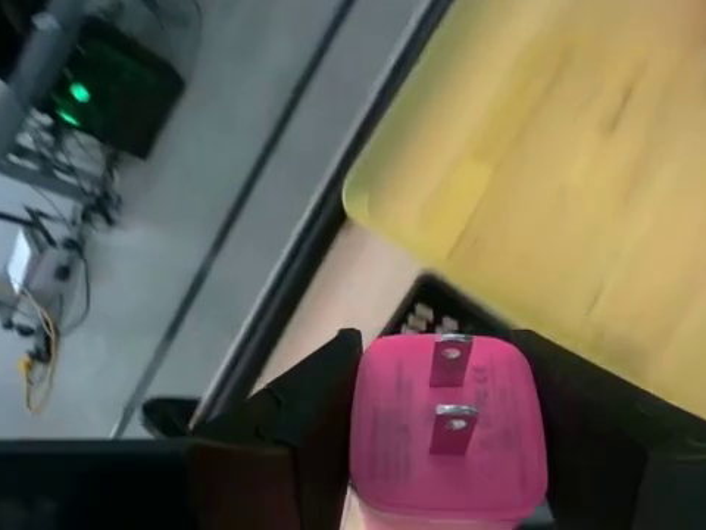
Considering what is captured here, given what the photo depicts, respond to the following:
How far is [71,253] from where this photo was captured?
9.239 ft

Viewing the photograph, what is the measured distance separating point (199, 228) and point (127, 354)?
26.51 inches

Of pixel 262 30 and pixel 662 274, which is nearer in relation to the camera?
pixel 662 274

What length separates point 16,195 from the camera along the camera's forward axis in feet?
9.624

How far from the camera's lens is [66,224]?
292.3cm

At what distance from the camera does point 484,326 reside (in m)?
0.212

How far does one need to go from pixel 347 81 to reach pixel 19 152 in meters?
2.090

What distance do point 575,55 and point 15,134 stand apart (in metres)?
2.879

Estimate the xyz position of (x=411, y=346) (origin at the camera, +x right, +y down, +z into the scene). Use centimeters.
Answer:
(1.2, 1.6, 9.3)

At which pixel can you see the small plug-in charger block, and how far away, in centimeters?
(441, 432), 7.6 centimeters

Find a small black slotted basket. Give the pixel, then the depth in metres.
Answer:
(430, 318), 0.232 metres

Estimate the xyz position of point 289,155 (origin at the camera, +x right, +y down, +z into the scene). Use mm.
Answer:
(-242, -422, 1873)

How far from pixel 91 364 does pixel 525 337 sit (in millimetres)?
2700

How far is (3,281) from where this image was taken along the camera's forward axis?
3.107m

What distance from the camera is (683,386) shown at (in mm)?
203

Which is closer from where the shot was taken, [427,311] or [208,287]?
[427,311]

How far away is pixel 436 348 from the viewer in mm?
84

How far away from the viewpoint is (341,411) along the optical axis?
8.4 centimetres

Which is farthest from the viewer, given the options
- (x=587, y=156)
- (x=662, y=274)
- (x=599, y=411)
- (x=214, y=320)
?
(x=214, y=320)
